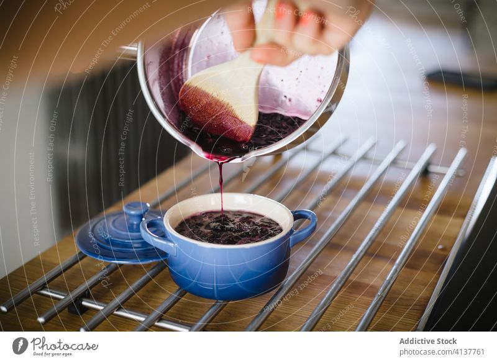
- Checking: how far is the blue pot handle at (155, 238) from my camera right now, in inches? Round it. Number only.
= 28
- Can you estimate how long the blue ceramic pot is, in inches? Round it. Number only.
= 5
